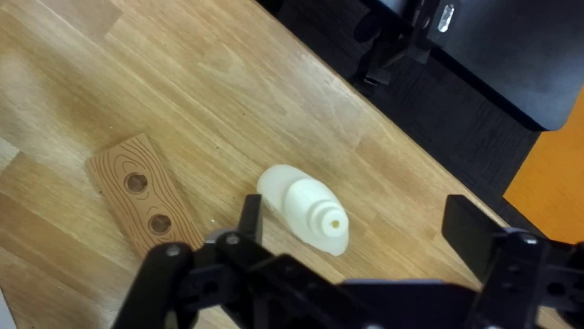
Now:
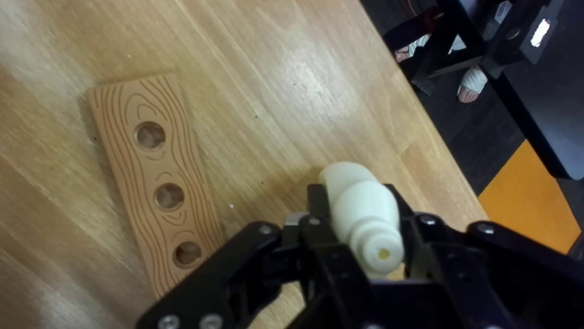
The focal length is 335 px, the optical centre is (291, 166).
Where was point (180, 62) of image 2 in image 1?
[148, 122]
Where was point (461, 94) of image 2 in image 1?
hidden
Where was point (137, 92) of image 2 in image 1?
[120, 153]
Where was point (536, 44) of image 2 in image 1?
[444, 29]
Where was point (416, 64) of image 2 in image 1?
[369, 59]
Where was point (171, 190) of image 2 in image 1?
[163, 218]
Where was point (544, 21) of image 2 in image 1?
[447, 6]
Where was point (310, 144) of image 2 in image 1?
[268, 158]
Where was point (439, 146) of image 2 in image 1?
[392, 132]
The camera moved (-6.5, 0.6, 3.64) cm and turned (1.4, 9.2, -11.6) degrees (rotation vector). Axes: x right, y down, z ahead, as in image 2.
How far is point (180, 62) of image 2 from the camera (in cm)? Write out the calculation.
Match in image 1: (148, 122)
Lens distortion: small
Corrected for the turn = (148, 122) rotated by (-1.4, -9.2, 11.6) degrees = (93, 91)
Disparity in x = 93 - 180 = -87 px
Pixels from centre = 93 - 291 = -198 px
Depth = (focal length * move right - pixels from centre * move ahead) / disparity = (335 * (-6.5) - (-198) * 3.64) / (-87) = (-2177.5 - (-720.72)) / (-87) = -1456.78 / (-87) = 16.7 cm
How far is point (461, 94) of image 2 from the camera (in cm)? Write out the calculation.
Match in image 1: hidden, so can't triangulate
Depth ~ 122.6 cm
